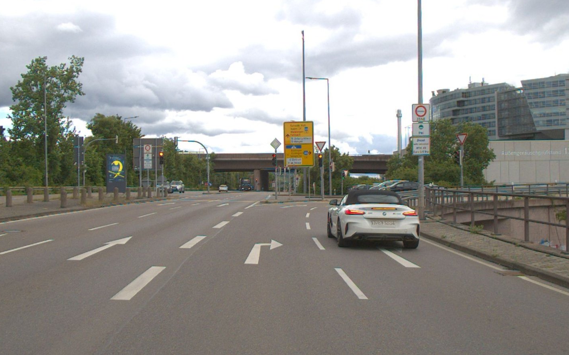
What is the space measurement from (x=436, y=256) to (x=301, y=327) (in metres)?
7.46

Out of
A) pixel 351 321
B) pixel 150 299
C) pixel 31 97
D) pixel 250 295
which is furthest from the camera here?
pixel 31 97

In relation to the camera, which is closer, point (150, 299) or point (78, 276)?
point (150, 299)

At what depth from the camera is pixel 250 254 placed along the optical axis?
13.2 metres

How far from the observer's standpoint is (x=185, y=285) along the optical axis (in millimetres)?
9230

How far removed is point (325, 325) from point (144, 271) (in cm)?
444

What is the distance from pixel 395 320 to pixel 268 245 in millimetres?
8121

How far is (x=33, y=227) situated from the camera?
1873 centimetres

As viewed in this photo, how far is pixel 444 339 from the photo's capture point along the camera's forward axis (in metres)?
6.43

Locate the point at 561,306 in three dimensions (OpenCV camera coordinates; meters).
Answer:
(3.50, 1.56, 8.32)

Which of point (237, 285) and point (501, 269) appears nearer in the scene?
point (237, 285)

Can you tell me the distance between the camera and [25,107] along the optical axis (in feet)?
208

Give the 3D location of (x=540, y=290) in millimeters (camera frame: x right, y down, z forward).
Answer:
(3704, 1560, 9525)

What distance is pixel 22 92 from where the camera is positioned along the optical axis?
6425 cm

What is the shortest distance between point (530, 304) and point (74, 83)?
6487 cm

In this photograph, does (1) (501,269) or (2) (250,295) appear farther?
(1) (501,269)

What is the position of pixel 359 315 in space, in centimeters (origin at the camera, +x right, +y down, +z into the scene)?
(86, 150, 740)

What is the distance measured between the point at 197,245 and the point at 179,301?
21.9ft

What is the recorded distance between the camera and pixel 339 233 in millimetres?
15490

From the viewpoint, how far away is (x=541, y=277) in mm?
10831

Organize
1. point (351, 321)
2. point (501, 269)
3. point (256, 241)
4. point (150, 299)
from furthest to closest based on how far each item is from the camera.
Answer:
point (256, 241) > point (501, 269) > point (150, 299) > point (351, 321)

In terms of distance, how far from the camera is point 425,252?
14327 millimetres

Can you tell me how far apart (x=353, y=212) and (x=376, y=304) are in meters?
6.62
